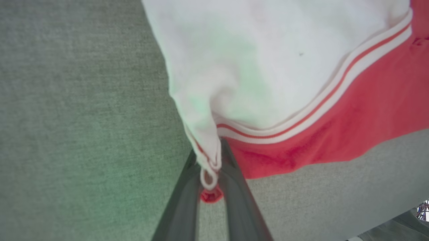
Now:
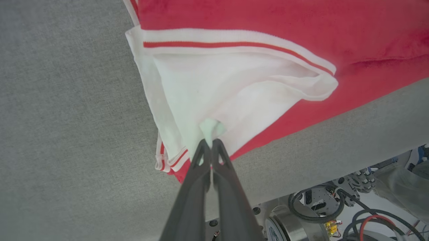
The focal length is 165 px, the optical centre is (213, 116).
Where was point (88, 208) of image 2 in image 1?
out of view
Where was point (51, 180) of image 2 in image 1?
out of view
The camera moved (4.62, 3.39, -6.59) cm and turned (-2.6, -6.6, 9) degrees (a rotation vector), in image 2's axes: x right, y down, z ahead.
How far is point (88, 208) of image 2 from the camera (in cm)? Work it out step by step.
Same point in image 1: out of view, so can't triangulate
Estimated depth ≈ 19.9 cm
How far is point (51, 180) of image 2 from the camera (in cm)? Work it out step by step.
Same point in image 1: out of view, so can't triangulate
Estimated depth ≈ 18.4 cm
